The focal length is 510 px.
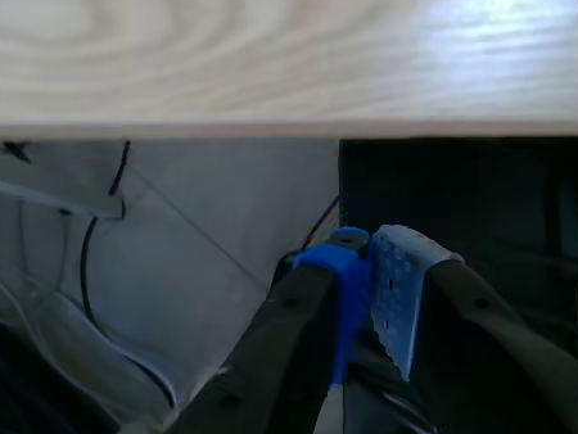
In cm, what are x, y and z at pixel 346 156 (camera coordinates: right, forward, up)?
(4.2, 37.1, 4.5)

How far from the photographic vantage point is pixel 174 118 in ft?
0.448

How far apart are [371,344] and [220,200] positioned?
56.5 cm

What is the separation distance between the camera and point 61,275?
870 millimetres

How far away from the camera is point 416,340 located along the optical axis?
101mm

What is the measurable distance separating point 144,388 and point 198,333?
12.7 cm

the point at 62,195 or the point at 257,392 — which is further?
the point at 62,195

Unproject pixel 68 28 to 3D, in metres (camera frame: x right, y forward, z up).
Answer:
(-0.058, 0.139, 0.050)

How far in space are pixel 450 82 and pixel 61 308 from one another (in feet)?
2.834

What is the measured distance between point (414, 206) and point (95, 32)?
270 mm

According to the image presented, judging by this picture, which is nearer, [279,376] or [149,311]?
[279,376]

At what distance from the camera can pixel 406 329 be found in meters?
0.106

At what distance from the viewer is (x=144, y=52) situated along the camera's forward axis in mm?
138

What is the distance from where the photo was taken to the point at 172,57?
13.8cm

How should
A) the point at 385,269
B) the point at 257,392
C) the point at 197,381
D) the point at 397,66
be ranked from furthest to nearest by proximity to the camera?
the point at 197,381 > the point at 397,66 > the point at 385,269 > the point at 257,392

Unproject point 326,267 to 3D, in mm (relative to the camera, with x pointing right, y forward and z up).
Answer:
(8, 104, -11)

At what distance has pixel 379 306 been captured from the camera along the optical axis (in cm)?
12.2

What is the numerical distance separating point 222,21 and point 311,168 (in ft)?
2.398

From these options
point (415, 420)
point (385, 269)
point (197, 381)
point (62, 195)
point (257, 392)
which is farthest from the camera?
point (197, 381)

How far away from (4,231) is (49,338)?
19.4cm

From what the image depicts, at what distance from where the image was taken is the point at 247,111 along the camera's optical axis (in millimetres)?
136

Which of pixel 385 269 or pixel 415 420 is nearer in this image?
pixel 385 269

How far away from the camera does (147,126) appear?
13.9 cm
